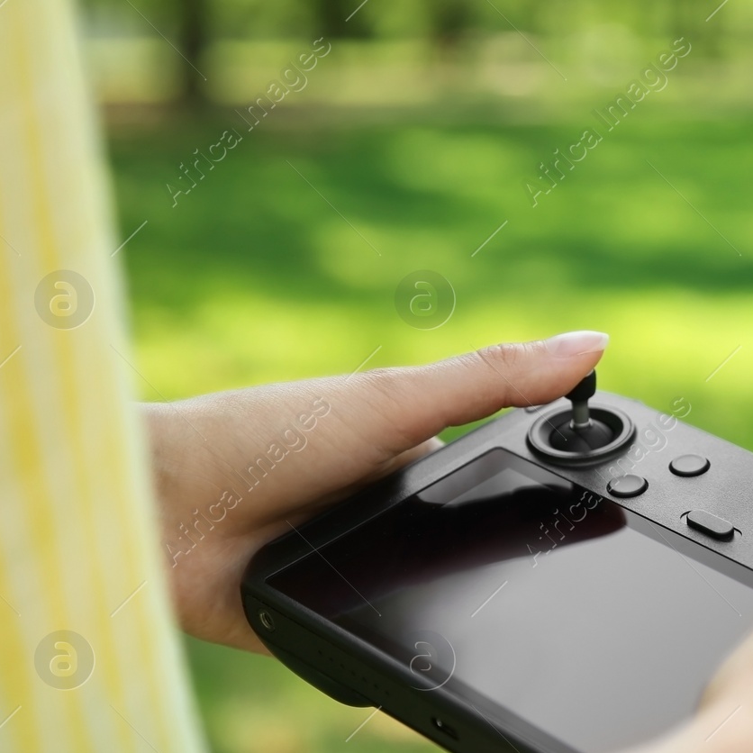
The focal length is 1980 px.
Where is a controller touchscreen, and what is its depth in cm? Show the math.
Pixel: (538, 601)
Endpoints: (274, 576), (737, 640)
Size in pixels = √((737 - 274)² + (640 - 576)²) = 467 px
Physical size ≈ 9.7 cm
Distance from the camera = focal length · physical size / size in pixels = 1980 · 9.7 / 467 = 41.1 cm
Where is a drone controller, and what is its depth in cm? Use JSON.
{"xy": [600, 579], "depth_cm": 41.3}
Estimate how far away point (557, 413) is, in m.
0.46
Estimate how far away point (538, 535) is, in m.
0.43
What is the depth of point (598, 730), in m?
0.38
